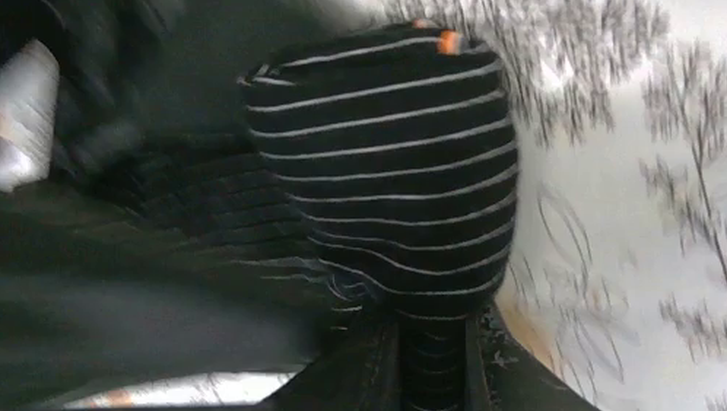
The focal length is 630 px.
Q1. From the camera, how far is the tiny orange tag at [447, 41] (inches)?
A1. 4.4

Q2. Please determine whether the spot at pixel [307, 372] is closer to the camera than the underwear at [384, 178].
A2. Yep.

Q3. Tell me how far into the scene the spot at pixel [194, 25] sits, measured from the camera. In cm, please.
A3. 13.2

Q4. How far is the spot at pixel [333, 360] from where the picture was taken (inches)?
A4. 3.8

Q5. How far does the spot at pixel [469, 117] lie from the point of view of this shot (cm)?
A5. 11.0

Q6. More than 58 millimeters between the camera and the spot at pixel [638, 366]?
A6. Yep.

